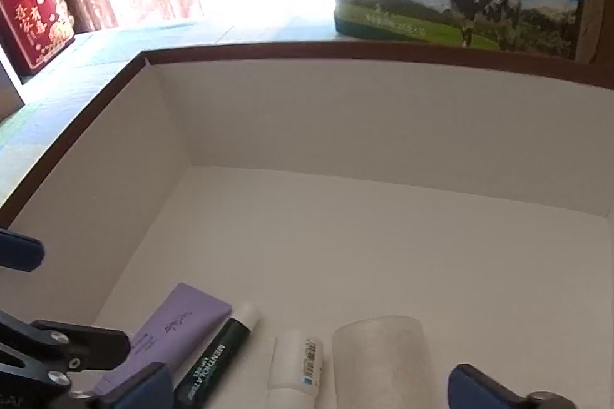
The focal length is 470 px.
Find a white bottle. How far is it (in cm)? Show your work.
Pixel: (296, 364)
Edge pixels: (269, 375), (319, 382)
Apparent size = √((319 - 269)² + (382 - 375)²) = 50 px
Physical size ≈ 2.6 cm
Distance from the camera = focal length · physical size / apparent size = 470 · 2.6 / 50 = 24.4 cm
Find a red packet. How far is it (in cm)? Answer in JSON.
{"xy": [38, 29], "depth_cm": 59.0}
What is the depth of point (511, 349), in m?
0.25
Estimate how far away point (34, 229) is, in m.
0.25
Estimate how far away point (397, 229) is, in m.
0.31
